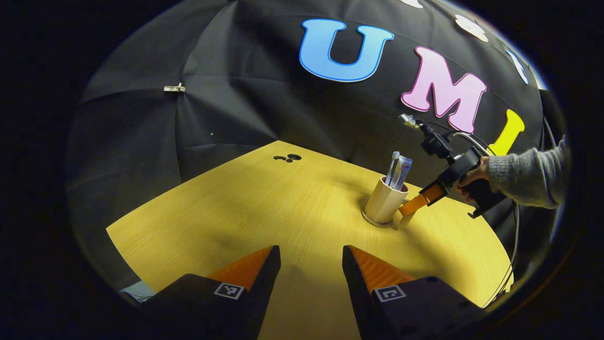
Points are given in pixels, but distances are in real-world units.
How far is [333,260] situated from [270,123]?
61.3 centimetres

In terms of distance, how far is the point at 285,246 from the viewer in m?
0.26

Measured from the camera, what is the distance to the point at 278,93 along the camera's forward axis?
0.59m

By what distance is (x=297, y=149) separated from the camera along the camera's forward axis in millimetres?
697

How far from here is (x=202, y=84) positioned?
0.50 m

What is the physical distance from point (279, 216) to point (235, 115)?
516 mm

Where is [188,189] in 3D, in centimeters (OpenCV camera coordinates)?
(-25.5, 4.6, 31.5)

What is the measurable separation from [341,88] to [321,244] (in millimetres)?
549

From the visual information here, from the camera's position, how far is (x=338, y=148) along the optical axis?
2.174ft

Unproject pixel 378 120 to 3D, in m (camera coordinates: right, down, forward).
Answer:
(0.275, -0.208, 0.545)

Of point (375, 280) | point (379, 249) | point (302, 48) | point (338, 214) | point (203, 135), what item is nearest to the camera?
point (375, 280)

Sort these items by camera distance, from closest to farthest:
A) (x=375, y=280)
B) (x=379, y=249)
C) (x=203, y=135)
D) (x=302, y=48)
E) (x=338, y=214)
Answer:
(x=375, y=280), (x=379, y=249), (x=338, y=214), (x=302, y=48), (x=203, y=135)

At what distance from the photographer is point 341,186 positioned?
50.3cm

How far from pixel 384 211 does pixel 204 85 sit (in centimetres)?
76.6

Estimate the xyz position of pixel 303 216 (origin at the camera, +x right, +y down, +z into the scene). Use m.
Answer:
(0.002, 0.110, 0.345)

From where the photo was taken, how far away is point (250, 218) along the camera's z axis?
29.9 cm

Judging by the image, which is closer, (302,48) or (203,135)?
(302,48)

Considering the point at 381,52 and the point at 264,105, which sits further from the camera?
the point at 264,105

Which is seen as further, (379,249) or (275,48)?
(275,48)

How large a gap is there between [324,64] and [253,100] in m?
0.31

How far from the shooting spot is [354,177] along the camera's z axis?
0.58 meters

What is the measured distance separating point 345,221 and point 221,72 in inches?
28.69

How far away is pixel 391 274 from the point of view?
8.4cm
